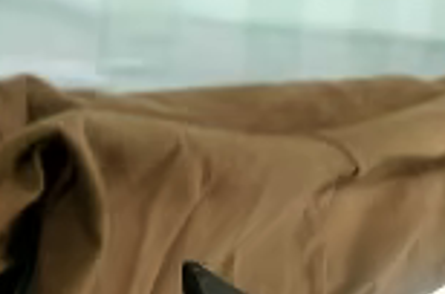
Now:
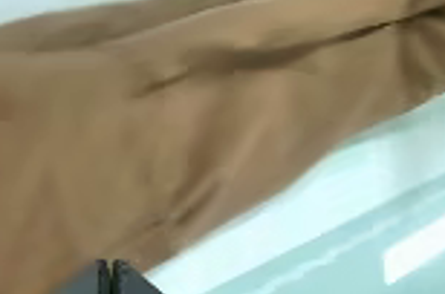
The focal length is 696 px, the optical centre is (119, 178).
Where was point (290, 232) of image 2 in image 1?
out of view
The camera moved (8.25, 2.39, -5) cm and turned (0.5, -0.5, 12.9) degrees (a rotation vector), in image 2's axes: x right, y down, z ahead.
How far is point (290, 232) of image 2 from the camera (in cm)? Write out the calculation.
Same point in image 1: out of view, so can't triangulate
Estimated depth ≈ 48.1 cm
